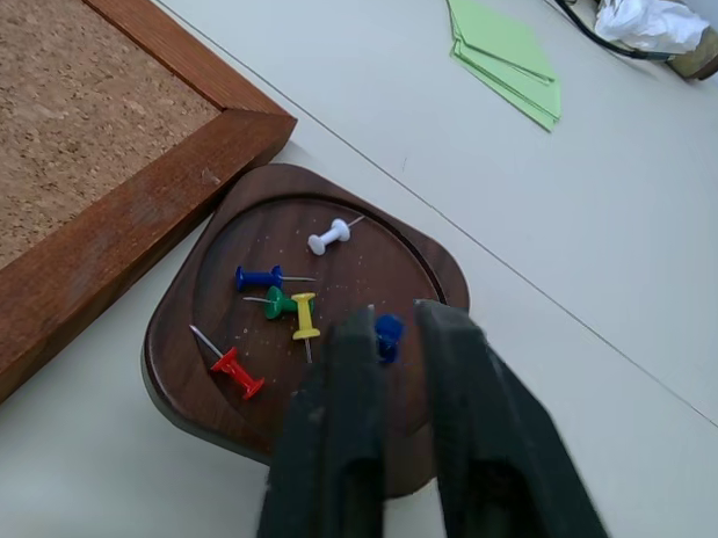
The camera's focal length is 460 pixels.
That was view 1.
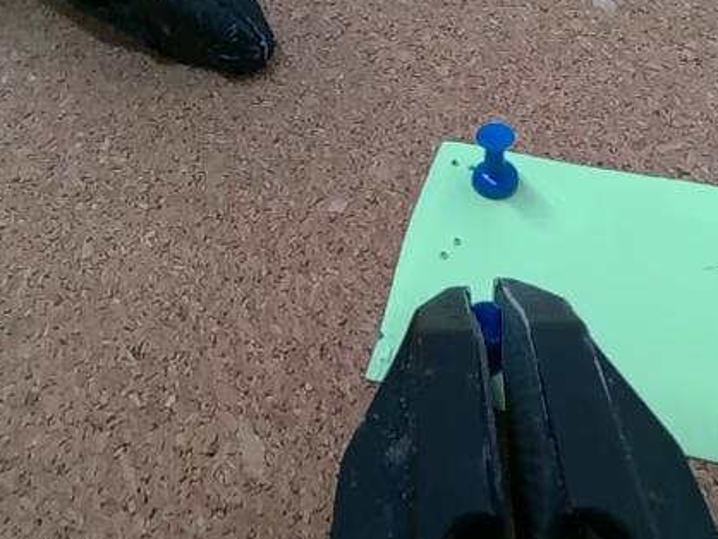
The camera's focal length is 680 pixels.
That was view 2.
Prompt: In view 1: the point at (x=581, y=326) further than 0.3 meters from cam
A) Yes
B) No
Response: B

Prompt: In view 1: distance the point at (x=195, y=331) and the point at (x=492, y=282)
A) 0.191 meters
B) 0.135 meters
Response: B

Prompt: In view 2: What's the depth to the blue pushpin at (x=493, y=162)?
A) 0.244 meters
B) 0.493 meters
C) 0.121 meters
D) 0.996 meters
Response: C

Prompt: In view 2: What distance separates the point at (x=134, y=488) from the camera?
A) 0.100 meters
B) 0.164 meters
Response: A

